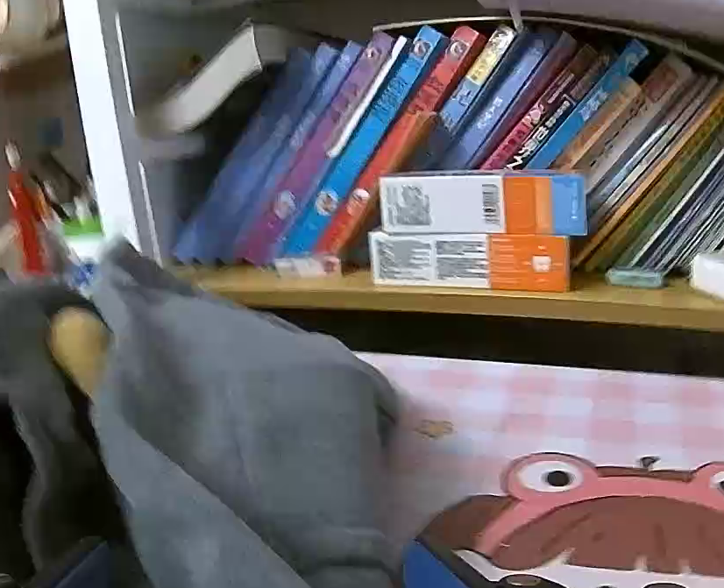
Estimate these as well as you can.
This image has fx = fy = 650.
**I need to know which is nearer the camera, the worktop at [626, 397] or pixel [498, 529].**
pixel [498, 529]

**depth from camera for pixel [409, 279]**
48.6 cm

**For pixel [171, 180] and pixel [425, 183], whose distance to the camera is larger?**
pixel [171, 180]

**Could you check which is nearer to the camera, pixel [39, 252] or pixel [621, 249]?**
pixel [621, 249]

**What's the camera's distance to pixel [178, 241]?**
61.9 cm

